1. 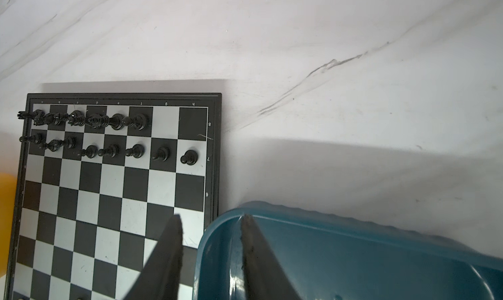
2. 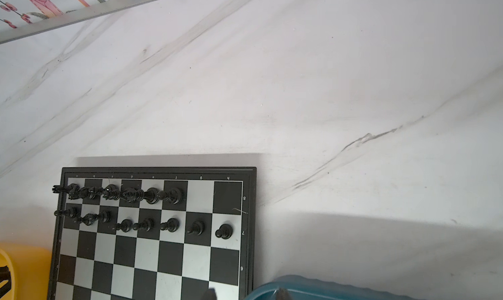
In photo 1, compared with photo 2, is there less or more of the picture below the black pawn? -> more
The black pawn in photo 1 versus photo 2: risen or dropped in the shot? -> risen
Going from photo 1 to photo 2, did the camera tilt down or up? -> up
